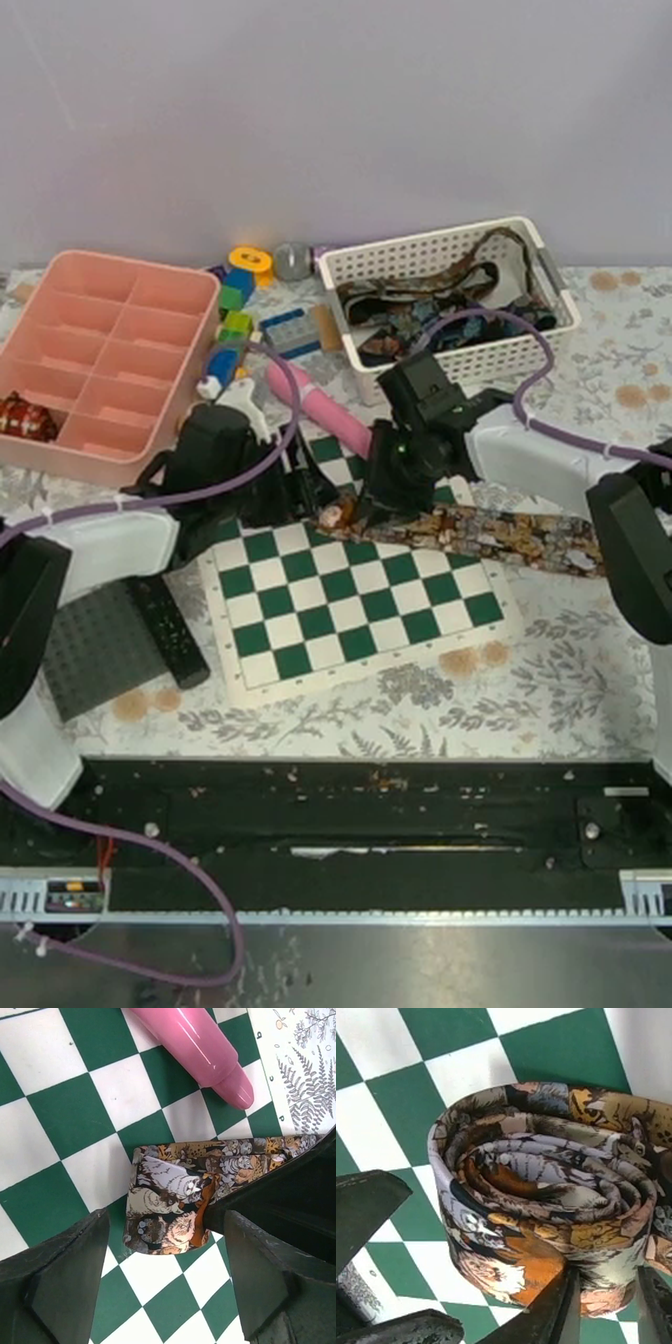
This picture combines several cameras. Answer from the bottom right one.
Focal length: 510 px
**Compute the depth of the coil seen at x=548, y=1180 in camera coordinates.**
14.1 cm

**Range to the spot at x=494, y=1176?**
14.2 cm

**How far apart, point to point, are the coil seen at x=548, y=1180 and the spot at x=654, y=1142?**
3.2 cm

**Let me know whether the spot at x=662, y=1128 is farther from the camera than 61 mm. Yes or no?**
yes

